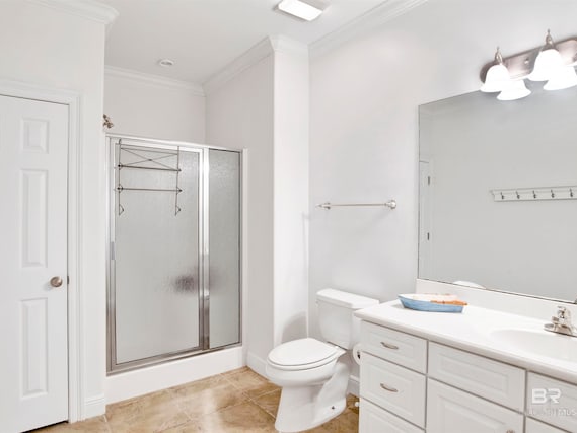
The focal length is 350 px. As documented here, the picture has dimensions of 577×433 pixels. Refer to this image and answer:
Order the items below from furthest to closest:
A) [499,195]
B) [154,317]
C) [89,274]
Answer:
[154,317] > [89,274] > [499,195]

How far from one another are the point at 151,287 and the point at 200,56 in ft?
6.45

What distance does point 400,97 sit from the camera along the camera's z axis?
2268 millimetres

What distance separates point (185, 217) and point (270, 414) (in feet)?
5.02

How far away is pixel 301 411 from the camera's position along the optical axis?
217cm

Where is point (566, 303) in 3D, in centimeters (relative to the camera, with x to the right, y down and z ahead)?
(120, 38, 159)

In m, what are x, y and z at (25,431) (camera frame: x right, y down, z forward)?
(-1.56, 1.27, 2.04)

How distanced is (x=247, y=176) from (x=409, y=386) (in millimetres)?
2041

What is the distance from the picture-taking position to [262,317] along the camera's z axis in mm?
2879

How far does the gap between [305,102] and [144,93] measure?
1691 mm

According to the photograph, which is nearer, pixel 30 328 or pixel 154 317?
pixel 30 328

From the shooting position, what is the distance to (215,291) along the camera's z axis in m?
2.94

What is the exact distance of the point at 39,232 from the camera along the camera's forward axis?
2.06 meters

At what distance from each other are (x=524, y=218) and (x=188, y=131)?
10.1ft

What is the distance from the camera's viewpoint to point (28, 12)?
2.01 m

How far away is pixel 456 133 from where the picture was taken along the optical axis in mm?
1989

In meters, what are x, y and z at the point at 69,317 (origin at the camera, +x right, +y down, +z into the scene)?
(-1.36, 0.63, 2.15)

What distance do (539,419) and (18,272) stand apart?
8.38 feet

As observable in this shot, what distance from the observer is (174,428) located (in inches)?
83.8

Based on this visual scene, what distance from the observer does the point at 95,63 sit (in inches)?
87.7

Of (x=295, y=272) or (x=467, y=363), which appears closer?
(x=467, y=363)

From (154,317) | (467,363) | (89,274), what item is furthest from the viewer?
(154,317)

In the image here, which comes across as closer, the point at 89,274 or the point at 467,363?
the point at 467,363
